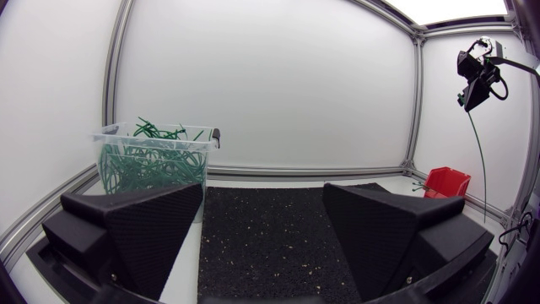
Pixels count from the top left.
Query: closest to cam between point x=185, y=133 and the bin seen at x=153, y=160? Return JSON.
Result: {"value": "bin seen at x=153, y=160"}
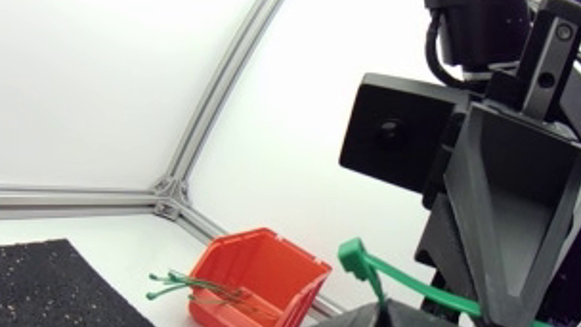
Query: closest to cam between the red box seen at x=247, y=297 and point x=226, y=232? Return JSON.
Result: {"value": "red box seen at x=247, y=297"}
